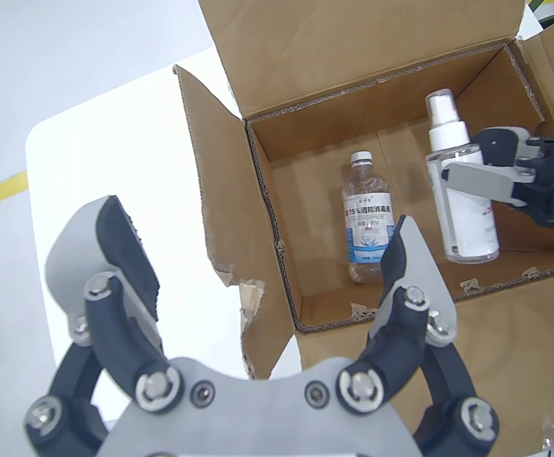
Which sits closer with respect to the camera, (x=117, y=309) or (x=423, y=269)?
(x=117, y=309)

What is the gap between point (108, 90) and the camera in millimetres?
1164

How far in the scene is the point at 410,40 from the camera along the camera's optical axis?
254mm

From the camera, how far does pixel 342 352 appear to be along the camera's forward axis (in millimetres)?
257

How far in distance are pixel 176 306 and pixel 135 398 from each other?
0.43 metres

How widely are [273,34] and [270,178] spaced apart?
17.9 cm

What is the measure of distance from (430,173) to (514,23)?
0.649 feet

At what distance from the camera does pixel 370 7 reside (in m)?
0.23

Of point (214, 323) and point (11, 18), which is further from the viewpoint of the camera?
point (11, 18)

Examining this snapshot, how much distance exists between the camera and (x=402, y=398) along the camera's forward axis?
22.5 centimetres

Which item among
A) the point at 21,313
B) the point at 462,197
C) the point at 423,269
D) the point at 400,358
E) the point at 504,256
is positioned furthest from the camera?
the point at 21,313

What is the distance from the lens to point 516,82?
10.70 inches

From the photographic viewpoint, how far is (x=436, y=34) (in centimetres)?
25.1

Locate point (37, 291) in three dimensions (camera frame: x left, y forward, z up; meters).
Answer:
(1.087, 1.151, -0.293)

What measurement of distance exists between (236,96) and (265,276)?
0.19 meters

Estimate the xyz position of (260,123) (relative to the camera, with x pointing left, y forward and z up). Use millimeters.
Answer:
(19, 300, 121)

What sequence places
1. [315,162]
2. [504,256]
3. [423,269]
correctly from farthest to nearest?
[315,162] > [504,256] > [423,269]

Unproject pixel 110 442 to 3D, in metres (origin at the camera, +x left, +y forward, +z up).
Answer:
(0.034, 0.054, -0.044)

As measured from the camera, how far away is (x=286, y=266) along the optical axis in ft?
0.99

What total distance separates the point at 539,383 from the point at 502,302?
0.07 meters

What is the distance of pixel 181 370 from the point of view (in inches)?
2.52

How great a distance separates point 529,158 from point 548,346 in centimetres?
15.7
